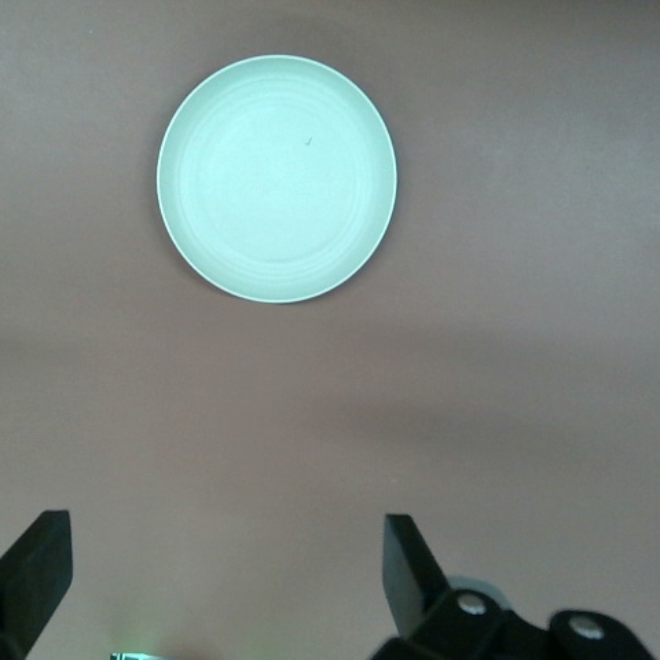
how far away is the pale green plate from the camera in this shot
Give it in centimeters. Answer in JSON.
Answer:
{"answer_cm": 51.7}
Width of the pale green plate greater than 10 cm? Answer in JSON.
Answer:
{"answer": true}
